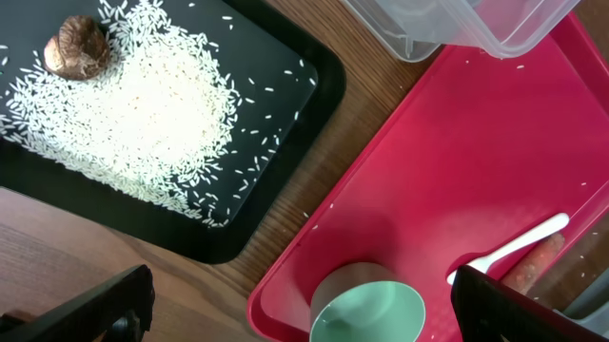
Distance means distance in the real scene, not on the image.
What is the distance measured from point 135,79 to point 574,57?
1.253 feet

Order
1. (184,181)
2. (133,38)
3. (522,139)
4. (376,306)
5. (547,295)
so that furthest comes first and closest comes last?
(547,295) → (376,306) → (522,139) → (184,181) → (133,38)

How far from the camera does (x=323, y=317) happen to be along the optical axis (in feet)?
1.123

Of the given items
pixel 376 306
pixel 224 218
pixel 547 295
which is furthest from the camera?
pixel 547 295

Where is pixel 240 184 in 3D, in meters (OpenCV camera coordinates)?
(-0.056, 0.011, 0.268)

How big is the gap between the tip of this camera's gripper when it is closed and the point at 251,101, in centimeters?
17.9

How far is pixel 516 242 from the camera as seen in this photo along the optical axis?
1.180 feet

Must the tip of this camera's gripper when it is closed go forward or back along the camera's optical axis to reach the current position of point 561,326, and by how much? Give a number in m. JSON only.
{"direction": "back", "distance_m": 0.036}

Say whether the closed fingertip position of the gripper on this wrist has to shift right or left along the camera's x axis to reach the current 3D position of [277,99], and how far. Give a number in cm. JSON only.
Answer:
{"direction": "left", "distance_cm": 2.1}

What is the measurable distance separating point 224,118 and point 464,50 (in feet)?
0.696

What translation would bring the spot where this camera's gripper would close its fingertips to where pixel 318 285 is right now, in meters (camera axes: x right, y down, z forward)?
(0.015, 0.086, 0.230)

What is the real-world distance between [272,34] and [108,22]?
11.0 centimetres

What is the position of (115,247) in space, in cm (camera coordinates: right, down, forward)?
(-16.5, 6.6, 26.6)

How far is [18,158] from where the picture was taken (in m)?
0.221

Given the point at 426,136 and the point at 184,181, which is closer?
the point at 184,181

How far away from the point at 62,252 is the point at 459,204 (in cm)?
37.6

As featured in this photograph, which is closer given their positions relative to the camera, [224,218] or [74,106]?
[74,106]

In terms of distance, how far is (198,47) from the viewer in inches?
8.73

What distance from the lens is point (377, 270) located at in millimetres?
308

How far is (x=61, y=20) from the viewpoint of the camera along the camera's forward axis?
201mm

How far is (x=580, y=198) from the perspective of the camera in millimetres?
359

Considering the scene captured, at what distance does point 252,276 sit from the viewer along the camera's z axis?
0.307m

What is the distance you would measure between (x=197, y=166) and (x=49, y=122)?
106mm

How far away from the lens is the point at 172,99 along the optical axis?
230 millimetres

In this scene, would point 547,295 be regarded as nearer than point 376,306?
No

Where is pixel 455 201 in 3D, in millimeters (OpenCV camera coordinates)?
(158, 31, 323)

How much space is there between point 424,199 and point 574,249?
251 mm
